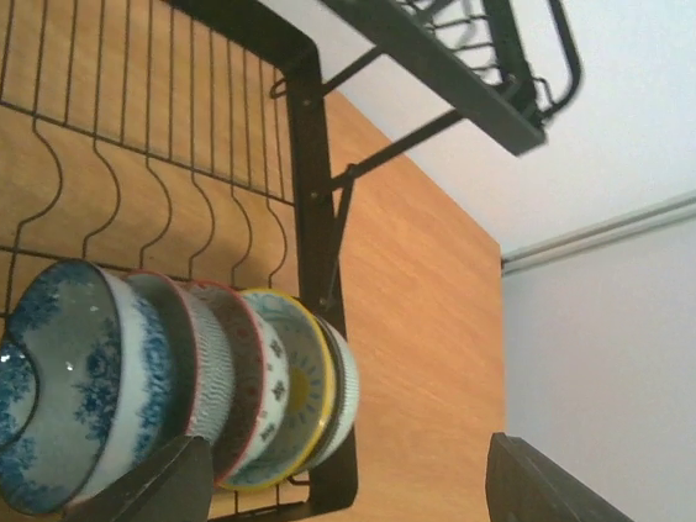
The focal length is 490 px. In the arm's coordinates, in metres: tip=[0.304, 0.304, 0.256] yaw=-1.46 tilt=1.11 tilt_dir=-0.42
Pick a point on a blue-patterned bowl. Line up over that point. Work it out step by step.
Blue-patterned bowl: at (66, 384)
Going straight down, the gripper lands at: (58, 490)
Error right in the picture ≈ 0.000 m
Error up in the picture ≈ 0.054 m
Picture right, in the arm's axes = (cos(yaw), sin(yaw)) = (cos(-1.46), sin(-1.46)) = (0.111, -0.994)
Picture up, in the arm's axes = (-sin(yaw), cos(yaw)) = (0.994, 0.111)
Move = error right × picture right + error up × picture up = 0.000 × (0.111, -0.994) + 0.054 × (0.994, 0.111) = (0.054, 0.006) m
Goal = tip + move = (0.304, 0.304) + (0.054, 0.006) = (0.358, 0.310) m
Distance to move = √(0.054² + 0.006²) = 0.054 m
Lined up before moving (within 0.02 m)? 0.054 ≥ 0.02, so no
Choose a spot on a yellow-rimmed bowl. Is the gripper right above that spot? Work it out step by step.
Yellow-rimmed bowl: at (293, 384)
Going straight down, the gripper lands at: (58, 490)
Error right in the picture ≈ 0.099 m
Error up in the picture ≈ 0.059 m
Picture right, in the arm's axes = (cos(yaw), sin(yaw)) = (cos(-1.46), sin(-1.46)) = (0.111, -0.994)
Picture up, in the arm's axes = (-sin(yaw), cos(yaw)) = (0.994, 0.111)
Move = error right × picture right + error up × picture up = 0.099 × (0.111, -0.994) + 0.059 × (0.994, 0.111) = (0.070, -0.092) m
Goal = tip + move = (0.304, 0.304) + (0.070, -0.092) = (0.374, 0.212) m
Distance to move = √(0.070² + (-0.092)²) = 0.116 m
Lined up (within 0.02 m)? 0.116 ≥ 0.02, so no
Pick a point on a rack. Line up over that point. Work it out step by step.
Rack: at (305, 173)
Going straight down, the gripper lands at: (58, 490)
Error right in the picture ≈ 0.144 m
Error up in the picture ≈ 0.268 m
Picture right, in the arm's axes = (cos(yaw), sin(yaw)) = (cos(-1.46), sin(-1.46)) = (0.111, -0.994)
Picture up, in the arm's axes = (-sin(yaw), cos(yaw)) = (0.994, 0.111)
Move = error right × picture right + error up × picture up = 0.144 × (0.111, -0.994) + 0.268 × (0.994, 0.111) = (0.282, -0.113) m
Goal = tip + move = (0.304, 0.304) + (0.282, -0.113) = (0.586, 0.191) m
Distance to move = √(0.282² + (-0.113)²) = 0.304 m
Lined up before moving (within 0.02 m)? 0.304 ≥ 0.02, so no
